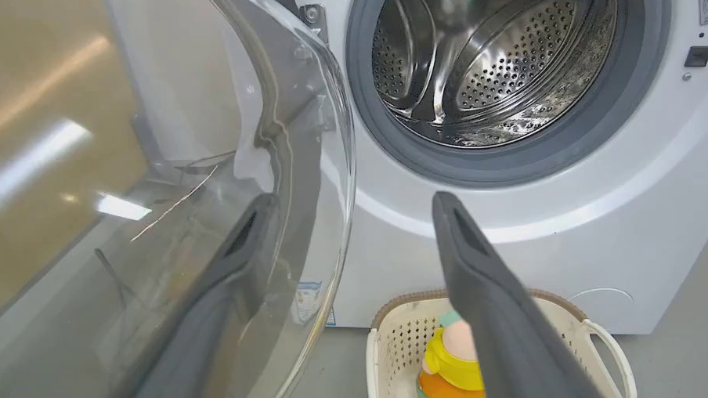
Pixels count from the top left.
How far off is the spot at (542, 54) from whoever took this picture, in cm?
73.8 cm

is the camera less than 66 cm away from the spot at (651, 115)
Yes

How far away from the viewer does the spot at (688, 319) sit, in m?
0.673 m

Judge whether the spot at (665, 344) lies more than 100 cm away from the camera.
No

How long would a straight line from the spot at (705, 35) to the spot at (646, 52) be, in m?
0.061 m

